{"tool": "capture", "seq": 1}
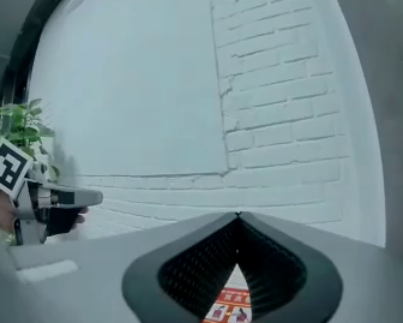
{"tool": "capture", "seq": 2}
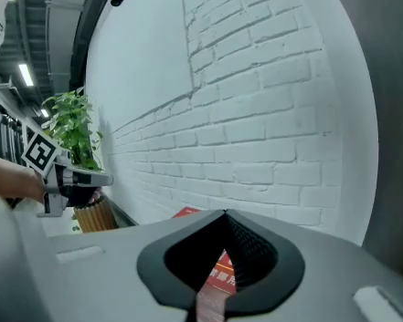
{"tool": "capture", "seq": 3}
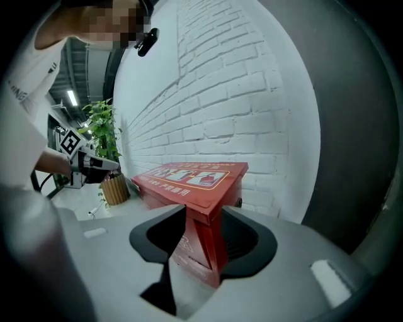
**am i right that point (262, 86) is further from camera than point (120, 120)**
no

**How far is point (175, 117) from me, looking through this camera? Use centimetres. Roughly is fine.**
~44 cm

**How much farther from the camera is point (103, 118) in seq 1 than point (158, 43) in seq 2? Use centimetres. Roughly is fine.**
47 cm

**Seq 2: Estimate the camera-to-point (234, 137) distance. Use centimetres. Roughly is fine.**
~37 cm

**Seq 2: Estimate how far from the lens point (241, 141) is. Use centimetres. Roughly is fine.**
~36 cm

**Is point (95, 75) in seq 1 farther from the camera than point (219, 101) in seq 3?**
yes

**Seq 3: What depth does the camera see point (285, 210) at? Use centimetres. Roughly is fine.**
~23 cm

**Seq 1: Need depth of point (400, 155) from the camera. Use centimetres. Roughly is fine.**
~23 cm

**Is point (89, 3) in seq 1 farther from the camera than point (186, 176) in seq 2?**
yes

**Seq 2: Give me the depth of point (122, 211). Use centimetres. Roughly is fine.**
~164 cm

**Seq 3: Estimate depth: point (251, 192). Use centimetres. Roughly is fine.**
~30 cm

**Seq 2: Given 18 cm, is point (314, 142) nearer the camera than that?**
no

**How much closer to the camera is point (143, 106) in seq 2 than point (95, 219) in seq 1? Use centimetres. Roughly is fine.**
44 cm

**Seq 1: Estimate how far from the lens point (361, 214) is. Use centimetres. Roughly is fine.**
~39 cm

